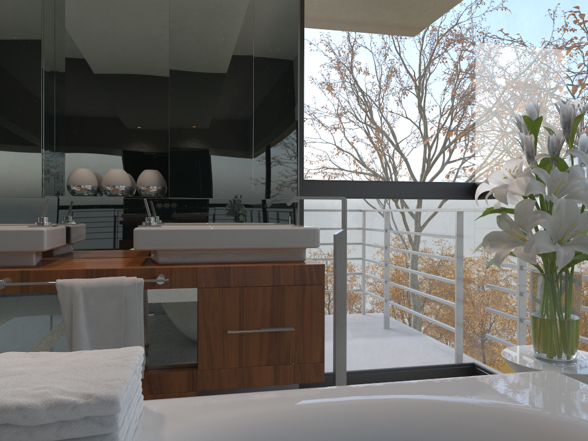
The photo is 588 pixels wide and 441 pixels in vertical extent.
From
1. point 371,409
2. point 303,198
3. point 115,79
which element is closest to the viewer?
point 371,409

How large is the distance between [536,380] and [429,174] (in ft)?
13.8

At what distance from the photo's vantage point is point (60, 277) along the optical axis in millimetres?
1854

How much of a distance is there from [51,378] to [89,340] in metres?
0.97

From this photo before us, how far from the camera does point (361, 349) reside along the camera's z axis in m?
7.42

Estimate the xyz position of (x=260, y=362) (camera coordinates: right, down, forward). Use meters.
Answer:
(-0.13, 0.58, 2.02)

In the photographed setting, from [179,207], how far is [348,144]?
10.1 feet

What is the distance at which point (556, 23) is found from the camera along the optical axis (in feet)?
14.1

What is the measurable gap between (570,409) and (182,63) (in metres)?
2.05

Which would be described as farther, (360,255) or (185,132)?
(360,255)

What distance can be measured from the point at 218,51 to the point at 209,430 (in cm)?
187

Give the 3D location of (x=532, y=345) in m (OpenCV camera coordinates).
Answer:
(0.79, 0.43, 1.68)

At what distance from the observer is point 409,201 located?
5.23 m

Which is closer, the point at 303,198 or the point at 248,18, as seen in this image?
the point at 303,198

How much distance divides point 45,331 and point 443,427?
1.49 metres

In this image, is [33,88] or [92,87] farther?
[92,87]

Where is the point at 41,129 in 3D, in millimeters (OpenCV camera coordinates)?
(-1118, -380, 2250)

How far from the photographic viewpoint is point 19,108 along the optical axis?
223cm

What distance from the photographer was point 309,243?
2119 mm

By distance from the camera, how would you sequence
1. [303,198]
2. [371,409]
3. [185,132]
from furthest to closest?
[185,132] → [303,198] → [371,409]

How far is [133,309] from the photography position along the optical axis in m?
1.82

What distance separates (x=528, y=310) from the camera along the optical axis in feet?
168

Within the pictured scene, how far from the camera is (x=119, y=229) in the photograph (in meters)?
2.34
